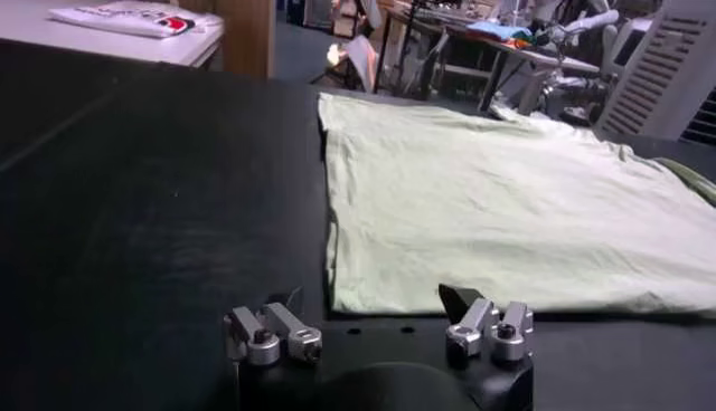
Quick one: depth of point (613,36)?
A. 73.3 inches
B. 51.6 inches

A. 73.3 inches

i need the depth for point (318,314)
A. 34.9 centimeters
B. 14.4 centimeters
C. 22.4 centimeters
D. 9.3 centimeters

C. 22.4 centimeters

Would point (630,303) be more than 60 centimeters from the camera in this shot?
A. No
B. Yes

A. No

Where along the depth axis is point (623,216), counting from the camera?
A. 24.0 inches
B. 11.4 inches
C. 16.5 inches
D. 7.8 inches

C. 16.5 inches

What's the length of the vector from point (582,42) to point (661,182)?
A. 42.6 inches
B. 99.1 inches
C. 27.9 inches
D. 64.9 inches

B. 99.1 inches

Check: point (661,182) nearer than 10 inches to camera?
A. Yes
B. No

B. No

